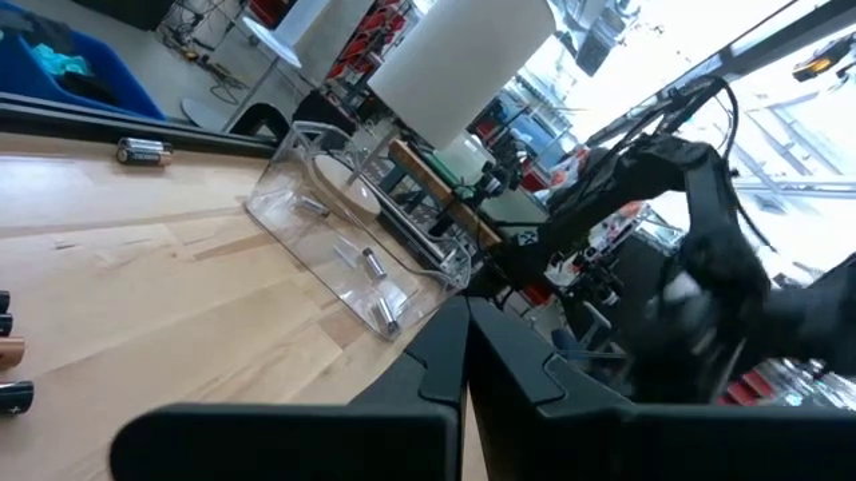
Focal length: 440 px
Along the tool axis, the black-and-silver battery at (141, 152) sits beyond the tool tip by 11.4 inches.
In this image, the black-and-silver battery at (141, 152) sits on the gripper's left.
